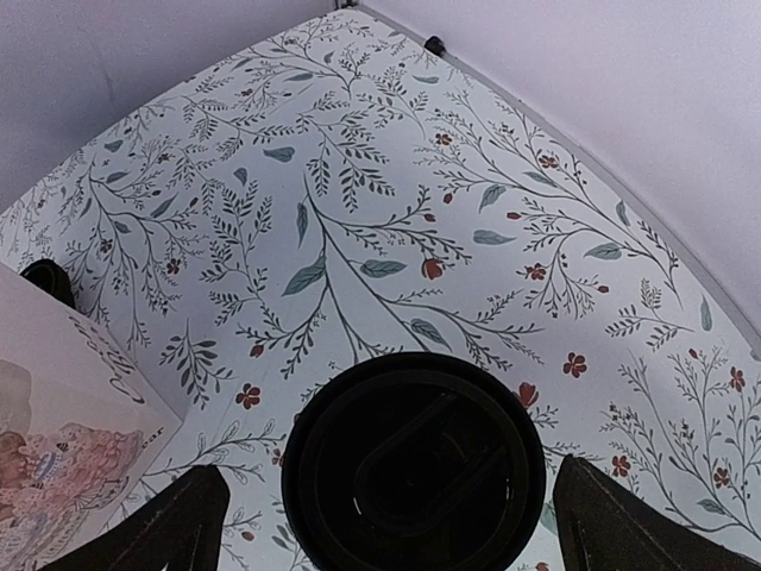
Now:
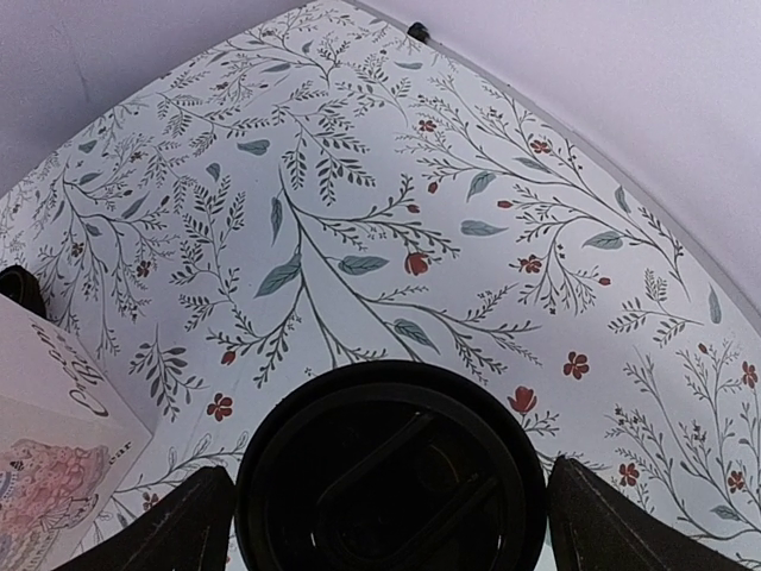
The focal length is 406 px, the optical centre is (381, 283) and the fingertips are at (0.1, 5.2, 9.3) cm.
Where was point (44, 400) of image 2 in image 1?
[90, 387]
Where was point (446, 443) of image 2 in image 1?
[464, 418]
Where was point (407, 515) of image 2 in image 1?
[431, 478]
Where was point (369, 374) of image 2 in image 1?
[401, 362]
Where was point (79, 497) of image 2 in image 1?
[112, 479]
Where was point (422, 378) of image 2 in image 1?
[446, 367]
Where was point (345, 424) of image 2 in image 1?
[380, 402]
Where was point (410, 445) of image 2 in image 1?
[435, 420]
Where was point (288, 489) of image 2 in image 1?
[331, 456]
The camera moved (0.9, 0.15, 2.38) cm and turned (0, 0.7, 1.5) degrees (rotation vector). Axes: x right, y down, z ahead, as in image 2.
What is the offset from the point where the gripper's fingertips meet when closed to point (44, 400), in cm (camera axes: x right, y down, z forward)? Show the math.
Match in image 1: (90, 387)
Lens distortion: too large to triangulate
Depth by eye: about 13.7 cm
Right of the camera: about -15.6 cm
Down from the camera: about 5.4 cm
Offset = (right, down, depth) - fingertips = (-15.6, 5.4, 13.7) - (0.1, 5.2, 9.3) = (-15.7, 0.2, 4.4) cm
Between the fingers? no
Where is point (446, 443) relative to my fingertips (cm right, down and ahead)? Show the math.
Match in image 1: (464, 418)
Lens distortion: small
With the camera's turn undone = (464, 418) rotated by (0, -0.7, -1.5) degrees = (462, 416)
Parallax in y = 416 - 443 = -27 px
Pixels from centre = 416 - 283 = 133 px
Depth = (focal length * move down - pixels from centre * move ahead) / parallax = (406 * 0.15 - 133 * 2.38) / (-27) = (60.9 - 316.54) / (-27) = -255.64 / (-27) = 9.5 cm
Right of the camera: about 1.6 cm
Down from the camera: about 4.0 cm
Offset = (right, down, depth) - fingertips = (1.6, 4.0, 9.5) - (0.1, 5.2, 9.3) = (1.5, -1.2, 0.2) cm
Between the fingers? maybe
